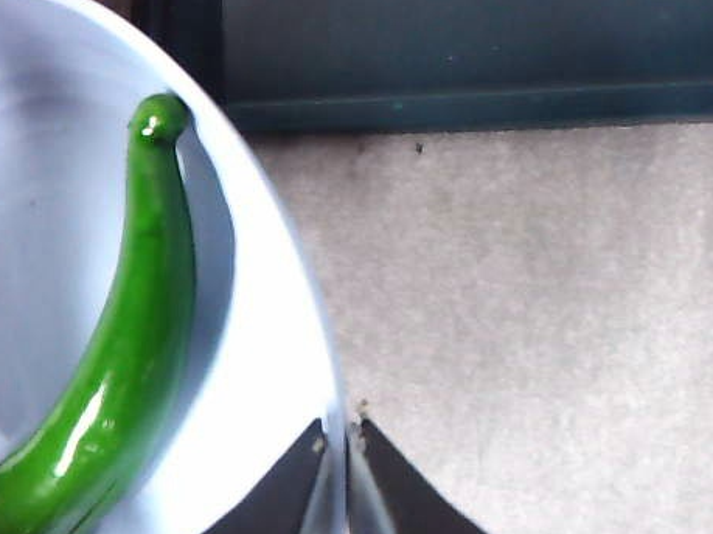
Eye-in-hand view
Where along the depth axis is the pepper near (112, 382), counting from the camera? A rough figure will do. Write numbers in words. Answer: fifteen centimetres
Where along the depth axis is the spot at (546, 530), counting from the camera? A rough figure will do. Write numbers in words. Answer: twenty-three centimetres
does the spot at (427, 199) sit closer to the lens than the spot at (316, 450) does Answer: no
